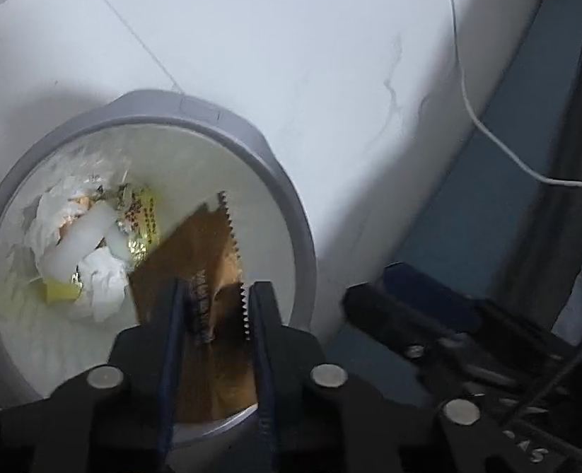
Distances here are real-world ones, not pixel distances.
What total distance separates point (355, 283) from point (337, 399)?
1.656 ft

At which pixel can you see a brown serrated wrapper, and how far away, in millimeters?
[200, 266], 113 millimeters

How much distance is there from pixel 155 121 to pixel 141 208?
0.662ft

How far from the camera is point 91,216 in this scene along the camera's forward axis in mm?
376

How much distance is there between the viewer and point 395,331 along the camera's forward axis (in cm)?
16.2

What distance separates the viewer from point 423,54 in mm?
643

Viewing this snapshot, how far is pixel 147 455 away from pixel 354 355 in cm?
42.9

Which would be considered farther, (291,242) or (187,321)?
(291,242)

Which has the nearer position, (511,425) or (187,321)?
(187,321)

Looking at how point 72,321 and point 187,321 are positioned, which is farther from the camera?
point 72,321

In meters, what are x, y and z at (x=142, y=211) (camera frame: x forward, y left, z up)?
(0.406, 0.144, 0.023)

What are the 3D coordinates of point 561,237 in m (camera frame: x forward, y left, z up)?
(0.389, -0.283, -0.010)

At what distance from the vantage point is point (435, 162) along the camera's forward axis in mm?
654

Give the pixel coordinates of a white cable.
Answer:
[507,151]

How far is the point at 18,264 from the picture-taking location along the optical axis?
1.038 feet

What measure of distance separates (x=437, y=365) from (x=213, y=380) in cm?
7.8

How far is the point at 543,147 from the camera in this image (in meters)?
0.50

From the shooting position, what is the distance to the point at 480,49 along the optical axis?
2.420ft

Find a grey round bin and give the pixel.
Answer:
[285,188]

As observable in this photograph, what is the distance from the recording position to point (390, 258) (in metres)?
0.61
